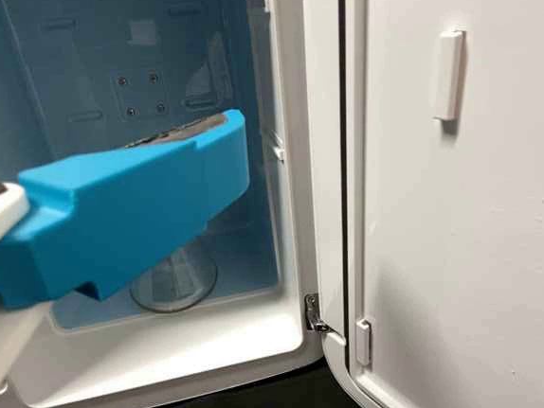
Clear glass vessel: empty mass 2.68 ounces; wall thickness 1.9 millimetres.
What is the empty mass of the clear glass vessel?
The clear glass vessel has an empty mass of 2.68 ounces.
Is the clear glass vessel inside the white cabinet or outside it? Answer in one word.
Inside
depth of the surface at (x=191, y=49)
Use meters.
About 0.437 m
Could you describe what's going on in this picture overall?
A bright blue gripper finger reaches in from the left in front of an open white cabinet that looks like a small fridge. Inside, a clear glass vessel stands on the floor of the blue-tinted interior. The white door is swung open on the right, showing its inner side.
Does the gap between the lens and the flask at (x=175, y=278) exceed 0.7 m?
Nope
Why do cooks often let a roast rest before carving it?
Resting lets the juices settle back into the meat, so less runs out when it is cut.
